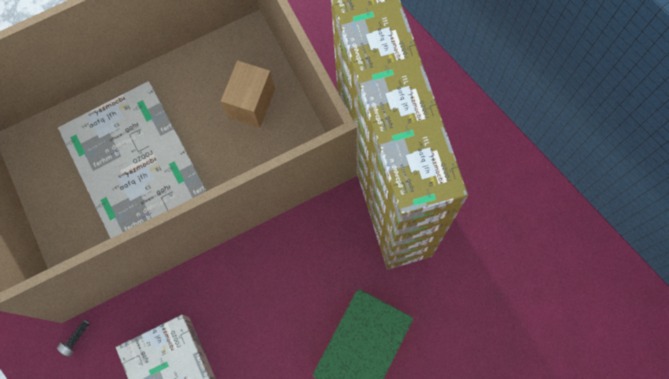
What's the depth of the sponge at column 364, row 340 in this frame in millimeters? Answer in JSON. Answer: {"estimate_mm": 776}
Report the depth value at the spot at column 37, row 229. [millimeters] Answer in JSON. Answer: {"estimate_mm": 854}
I want to know how far the bolt at column 72, row 339 is from the camera. [millimeters] Answer in JSON. Answer: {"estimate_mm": 809}
Find out if the block at column 248, row 94 is farther than 1300 millimetres from the camera
Answer in JSON. Answer: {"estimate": false}
I wonder if the box at column 395, row 130 is further away from the camera than the spot at column 133, row 284. Answer in JSON. Answer: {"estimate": false}
